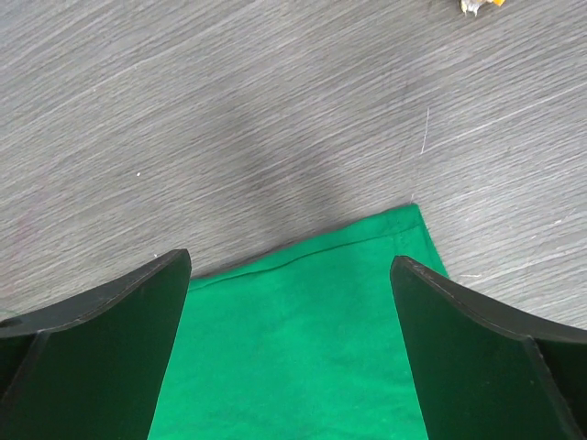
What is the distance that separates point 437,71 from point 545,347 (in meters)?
0.196

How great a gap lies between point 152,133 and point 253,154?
71mm

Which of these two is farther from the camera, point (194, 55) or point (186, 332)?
point (186, 332)

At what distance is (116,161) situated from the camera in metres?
0.247

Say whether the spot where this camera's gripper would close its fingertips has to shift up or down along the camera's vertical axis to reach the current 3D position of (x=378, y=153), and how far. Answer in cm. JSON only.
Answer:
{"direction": "up", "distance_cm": 5.9}

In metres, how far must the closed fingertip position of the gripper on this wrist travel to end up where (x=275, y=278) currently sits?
0.095

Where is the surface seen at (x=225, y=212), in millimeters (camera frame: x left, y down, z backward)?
(47, -5, -242)

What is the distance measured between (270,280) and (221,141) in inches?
3.86

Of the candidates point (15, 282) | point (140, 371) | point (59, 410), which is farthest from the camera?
point (15, 282)

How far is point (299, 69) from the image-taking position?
0.735ft

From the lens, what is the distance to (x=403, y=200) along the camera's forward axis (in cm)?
22.7

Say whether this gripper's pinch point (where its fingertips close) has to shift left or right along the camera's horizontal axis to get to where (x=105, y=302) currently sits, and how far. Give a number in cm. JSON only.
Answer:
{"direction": "left", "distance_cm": 4.4}

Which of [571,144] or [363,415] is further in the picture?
[363,415]

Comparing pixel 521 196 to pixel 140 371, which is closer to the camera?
pixel 140 371

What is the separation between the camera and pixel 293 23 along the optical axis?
8.72 inches

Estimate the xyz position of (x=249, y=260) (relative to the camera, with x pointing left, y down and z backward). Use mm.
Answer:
(30, 28, -244)

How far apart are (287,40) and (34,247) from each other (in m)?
0.234

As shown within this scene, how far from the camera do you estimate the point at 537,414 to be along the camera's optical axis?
0.209 feet

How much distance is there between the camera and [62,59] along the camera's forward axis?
0.243 m

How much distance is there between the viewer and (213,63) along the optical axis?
23.1 cm

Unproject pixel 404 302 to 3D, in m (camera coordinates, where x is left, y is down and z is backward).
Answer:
(-0.040, 0.031, -0.131)

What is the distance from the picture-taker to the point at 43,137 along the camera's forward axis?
0.252 meters

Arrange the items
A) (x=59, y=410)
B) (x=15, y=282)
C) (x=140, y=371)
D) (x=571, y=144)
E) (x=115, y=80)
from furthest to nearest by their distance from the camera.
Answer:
(x=15, y=282) → (x=115, y=80) → (x=571, y=144) → (x=140, y=371) → (x=59, y=410)

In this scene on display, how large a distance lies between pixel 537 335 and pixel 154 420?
281mm

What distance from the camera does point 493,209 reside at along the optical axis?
219 millimetres

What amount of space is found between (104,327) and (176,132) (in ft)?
0.589

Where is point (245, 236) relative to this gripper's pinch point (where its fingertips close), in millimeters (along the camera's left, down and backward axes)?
(30, -7, -92)
